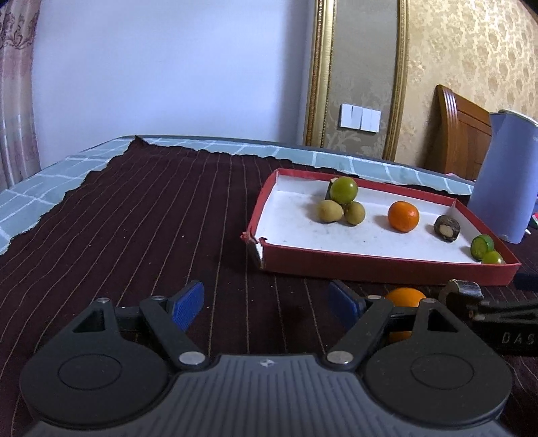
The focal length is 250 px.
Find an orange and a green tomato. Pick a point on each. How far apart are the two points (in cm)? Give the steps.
Orange: pixel (402, 216), depth ≈ 27.9 cm
Green tomato: pixel (344, 188), depth ≈ 28.4 cm
Gap across the image ≈ 8.3 cm
Depth gap = 28.4 - 27.9 = 0.5 cm
Total distance = √(gap across the image² + depth gap²) = √(8.3² + 0.5²) = 8.3 cm
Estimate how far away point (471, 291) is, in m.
0.150
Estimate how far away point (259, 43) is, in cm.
76.9
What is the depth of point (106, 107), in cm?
80.1
